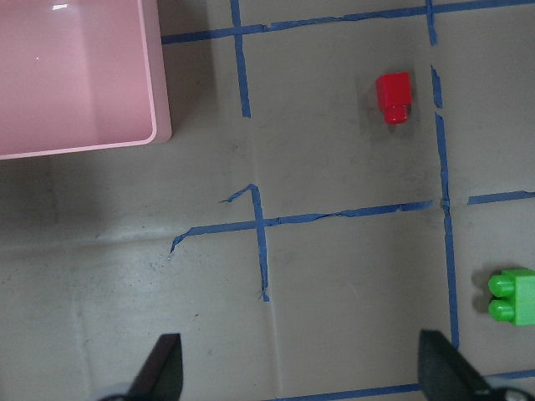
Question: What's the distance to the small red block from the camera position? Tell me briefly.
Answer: About 449 millimetres.

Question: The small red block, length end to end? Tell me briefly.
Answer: Around 57 millimetres long.

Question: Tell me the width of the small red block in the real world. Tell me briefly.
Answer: Probably around 36 millimetres.

